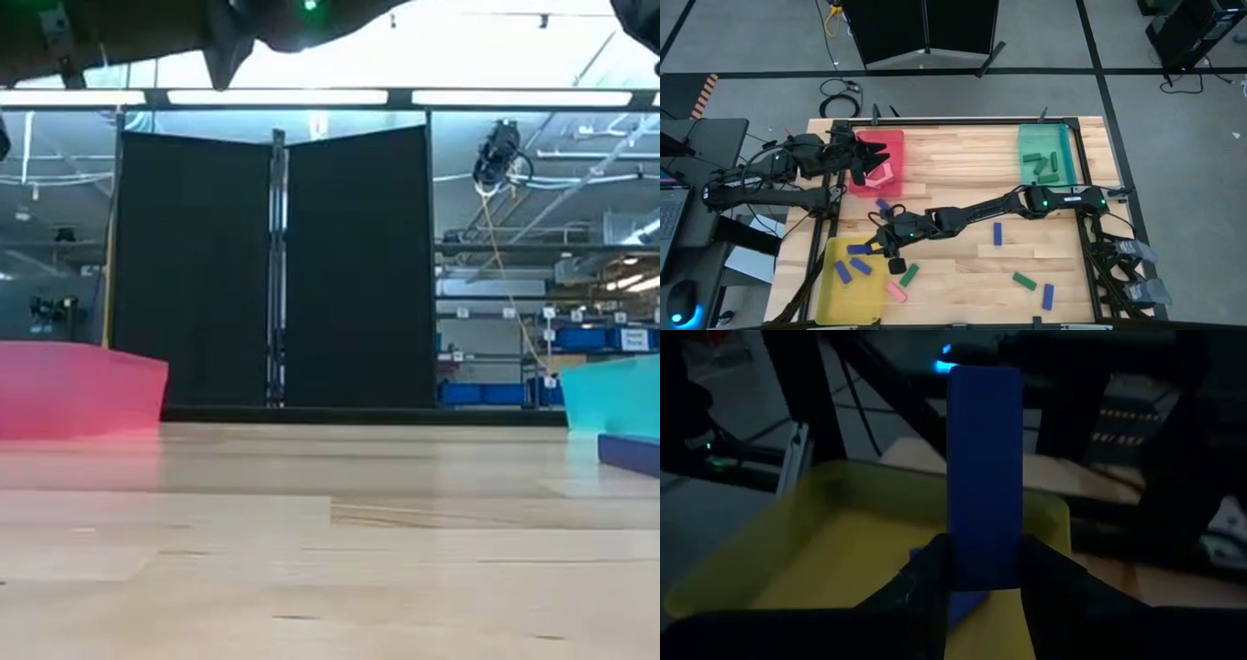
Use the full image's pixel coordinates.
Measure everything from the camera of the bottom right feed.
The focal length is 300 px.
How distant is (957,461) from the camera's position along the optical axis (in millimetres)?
96

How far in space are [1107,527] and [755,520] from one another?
32.8cm

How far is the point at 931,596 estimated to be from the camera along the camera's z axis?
64mm

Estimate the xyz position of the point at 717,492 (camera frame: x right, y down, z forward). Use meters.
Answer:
(-0.314, -0.005, 0.388)

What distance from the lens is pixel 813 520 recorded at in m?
0.305

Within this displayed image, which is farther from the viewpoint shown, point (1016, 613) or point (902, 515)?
point (902, 515)

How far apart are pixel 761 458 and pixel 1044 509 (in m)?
0.393

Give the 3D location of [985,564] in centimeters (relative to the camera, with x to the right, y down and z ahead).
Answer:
(1.0, 2.2, 9.6)

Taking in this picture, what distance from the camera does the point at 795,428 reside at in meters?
0.294

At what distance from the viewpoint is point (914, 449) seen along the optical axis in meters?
0.447

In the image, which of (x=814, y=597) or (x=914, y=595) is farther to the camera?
(x=814, y=597)

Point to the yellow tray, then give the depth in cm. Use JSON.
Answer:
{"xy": [798, 521], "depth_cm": 28.7}

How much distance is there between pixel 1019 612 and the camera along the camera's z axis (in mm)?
243

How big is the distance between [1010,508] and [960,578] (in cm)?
2.8

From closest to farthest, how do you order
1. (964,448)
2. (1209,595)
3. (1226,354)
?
1. (964,448)
2. (1226,354)
3. (1209,595)

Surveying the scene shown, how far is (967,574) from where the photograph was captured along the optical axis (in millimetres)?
95

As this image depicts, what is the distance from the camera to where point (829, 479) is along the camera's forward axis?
313 millimetres

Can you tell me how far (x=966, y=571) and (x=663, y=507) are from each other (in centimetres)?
45.3
